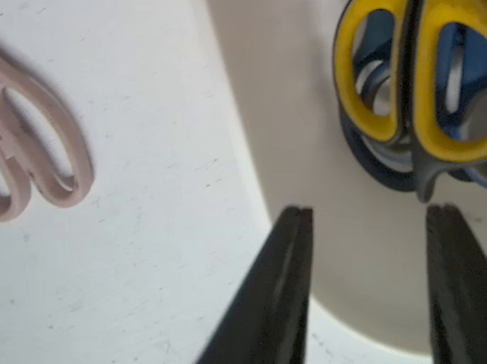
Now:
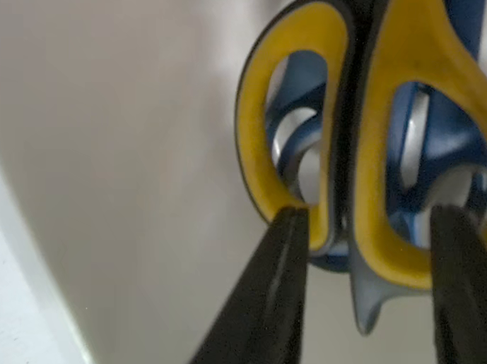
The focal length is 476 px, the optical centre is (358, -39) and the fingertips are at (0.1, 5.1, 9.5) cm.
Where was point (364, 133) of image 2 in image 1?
[419, 59]
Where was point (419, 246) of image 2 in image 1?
[461, 140]
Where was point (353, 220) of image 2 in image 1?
[413, 120]
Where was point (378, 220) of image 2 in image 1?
[430, 118]
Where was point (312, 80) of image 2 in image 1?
[384, 35]
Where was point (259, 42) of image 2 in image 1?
[348, 4]
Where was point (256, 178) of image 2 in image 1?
[346, 95]
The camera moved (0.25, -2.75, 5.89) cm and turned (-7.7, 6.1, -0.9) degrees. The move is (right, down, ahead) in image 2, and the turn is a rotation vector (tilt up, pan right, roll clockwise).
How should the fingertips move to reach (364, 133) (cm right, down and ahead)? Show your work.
Match in image 1: (419, 59)
Lens distortion: small
Corrected for the turn = (419, 59) rotated by (7.7, -6.1, 0.9) degrees = (366, -6)
Disparity in y = -6 - 133 = -139 px
Pixels from centre = -6 - (-39) = 33 px
Depth = (focal length · move down - pixels from centre · move ahead) / disparity = (476 · (-2.75) - 33 · 5.89) / (-139) = (-1309 - 194.37) / (-139) = -1503.37 / (-139) = 10.8 cm
Right of the camera ≈ 0.1 cm
Down from the camera ≈ 3.6 cm
From the fingertips = (right, down, depth) - fingertips = (0.1, 3.6, 10.8) - (0.1, 5.1, 9.5) = (0.0, -1.5, 1.3) cm
If I closed now, would that point be between the fingertips? no
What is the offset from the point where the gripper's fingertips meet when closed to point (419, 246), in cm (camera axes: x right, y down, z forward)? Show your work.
Match in image 1: (461, 140)
Lens distortion: small
Corrected for the turn = (461, 140) rotated by (7.7, -6.1, 0.9) degrees = (404, 69)
Disparity in y = 69 - 246 = -177 px
Pixels from centre = 69 - (-39) = 108 px
Depth = (focal length · move down - pixels from centre · move ahead) / disparity = (476 · (-2.75) - 108 · 5.89) / (-177) = (-1309 - 636.12) / (-177) = -1945.12 / (-177) = 11.0 cm
Right of the camera ≈ 1.4 cm
Down from the camera ≈ 6.2 cm
From the fingertips = (right, down, depth) - fingertips = (1.4, 6.2, 11.0) - (0.1, 5.1, 9.5) = (1.3, 1.1, 1.5) cm
If I closed now, would that point be between the fingertips? maybe
